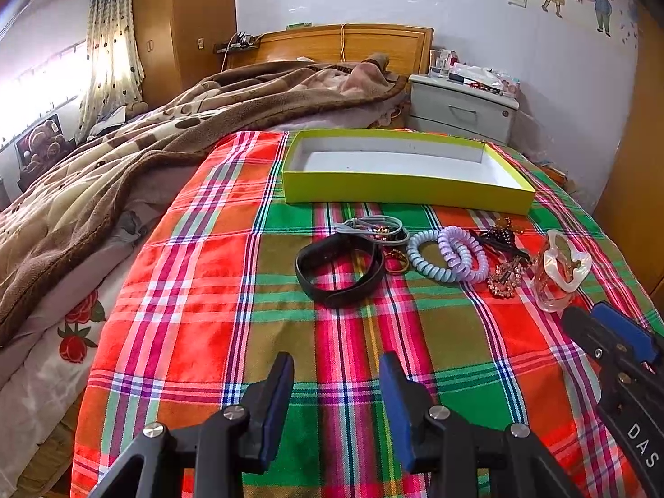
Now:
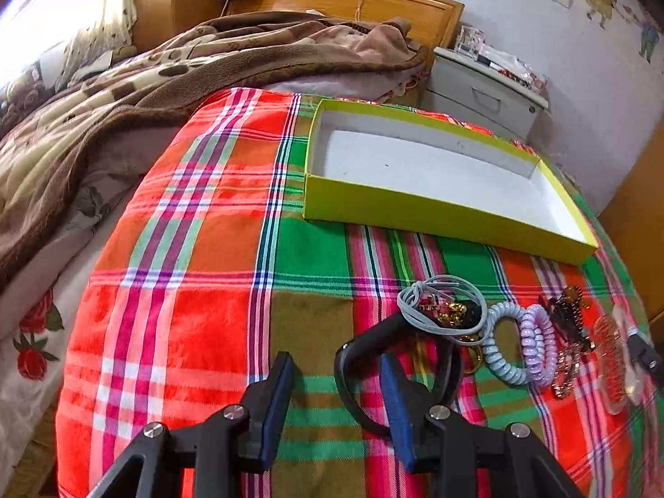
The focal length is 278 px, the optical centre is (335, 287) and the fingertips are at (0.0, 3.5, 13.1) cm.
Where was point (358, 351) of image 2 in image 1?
[309, 251]
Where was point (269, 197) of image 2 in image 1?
[263, 194]
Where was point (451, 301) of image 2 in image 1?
[378, 228]
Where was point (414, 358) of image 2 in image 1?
[354, 265]
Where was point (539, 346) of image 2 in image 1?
[465, 256]
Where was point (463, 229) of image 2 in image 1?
[403, 194]
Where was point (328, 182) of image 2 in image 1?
[296, 174]
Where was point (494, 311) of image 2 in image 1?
[419, 235]
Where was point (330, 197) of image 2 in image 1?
[299, 184]
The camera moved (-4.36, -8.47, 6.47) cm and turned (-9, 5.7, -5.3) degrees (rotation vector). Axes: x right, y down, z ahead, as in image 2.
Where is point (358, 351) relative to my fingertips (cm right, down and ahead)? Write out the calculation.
Match in image 1: (309, 251)
Lens distortion: small
Without the rotation = (309, 251) rotated by (9, -5.7, 5.3) degrees = (285, 201)
Disparity in y = 201 - 351 = -150 px
Pixels from centre = 201 - 287 = -86 px
Depth = (focal length · move down - pixels from centre · move ahead) / disparity = (278 · (-8.47) - (-86) · 6.47) / (-150) = (-2354.66 - (-556.42)) / (-150) = -1798.24 / (-150) = 12.0 cm
Right of the camera = (x - centre x) · depth / focal length = (358 - 335) · 12.0 / 278 = 1.0 cm
Down from the camera = (y - centre y) · depth / focal length = (351 - 287) · 12.0 / 278 = 2.8 cm
From the fingertips = (right, down, depth) - fingertips = (1.0, 2.8, 12.0) - (0.0, 3.5, 13.1) = (1.0, -0.7, -1.1) cm
If I closed now, would that point be between the fingertips? yes
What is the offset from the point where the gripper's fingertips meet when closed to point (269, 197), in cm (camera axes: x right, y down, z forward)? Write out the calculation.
Match in image 1: (263, 194)
Lens distortion: too large to triangulate
Depth ≈ 18.3 cm
Right of the camera ≈ -4.6 cm
Down from the camera ≈ -6.3 cm
From the fingertips = (right, down, depth) - fingertips = (-4.6, -6.3, 18.3) - (0.0, 3.5, 13.1) = (-4.6, -9.8, 5.2) cm
If I closed now, would that point be between the fingertips? no
